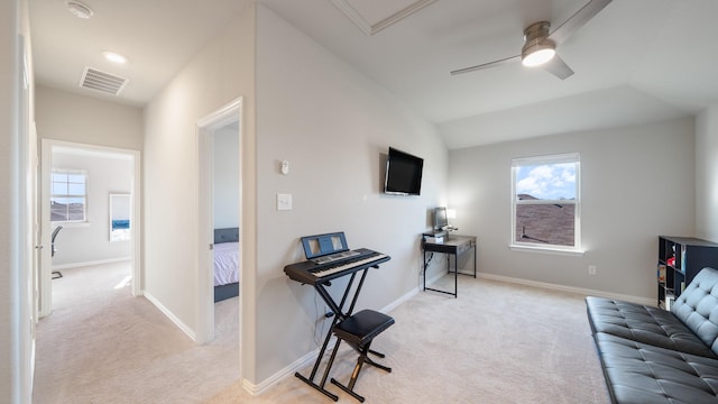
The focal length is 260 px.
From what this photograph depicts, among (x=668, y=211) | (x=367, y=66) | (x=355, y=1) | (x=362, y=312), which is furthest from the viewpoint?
(x=668, y=211)

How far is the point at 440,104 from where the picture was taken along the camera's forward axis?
3.71 meters

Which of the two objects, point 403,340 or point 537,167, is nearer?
point 403,340

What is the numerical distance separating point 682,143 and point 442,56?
3494mm

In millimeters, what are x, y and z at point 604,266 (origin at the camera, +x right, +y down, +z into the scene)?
(3539, 931, 3801)

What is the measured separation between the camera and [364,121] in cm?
287

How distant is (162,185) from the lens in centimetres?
315

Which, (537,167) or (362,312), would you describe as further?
(537,167)

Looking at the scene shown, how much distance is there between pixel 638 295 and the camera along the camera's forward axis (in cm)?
358

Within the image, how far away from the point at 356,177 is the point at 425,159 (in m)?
1.87

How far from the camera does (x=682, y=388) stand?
1338mm

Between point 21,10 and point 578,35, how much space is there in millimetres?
3628

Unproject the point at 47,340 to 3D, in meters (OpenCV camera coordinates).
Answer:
(-3.01, 1.34, 2.55)

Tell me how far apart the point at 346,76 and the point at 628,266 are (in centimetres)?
453

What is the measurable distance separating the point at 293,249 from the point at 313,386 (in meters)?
0.99

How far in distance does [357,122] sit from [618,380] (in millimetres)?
2661

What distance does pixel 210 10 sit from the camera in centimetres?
193

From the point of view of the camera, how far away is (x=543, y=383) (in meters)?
1.98

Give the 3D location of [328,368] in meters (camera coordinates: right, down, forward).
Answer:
(-0.22, 1.19, 1.88)

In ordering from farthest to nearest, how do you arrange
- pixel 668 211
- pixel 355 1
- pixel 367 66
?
pixel 668 211 > pixel 367 66 > pixel 355 1

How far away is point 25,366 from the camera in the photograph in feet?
4.56

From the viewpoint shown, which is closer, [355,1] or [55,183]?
[355,1]

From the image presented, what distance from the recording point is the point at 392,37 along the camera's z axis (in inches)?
87.7
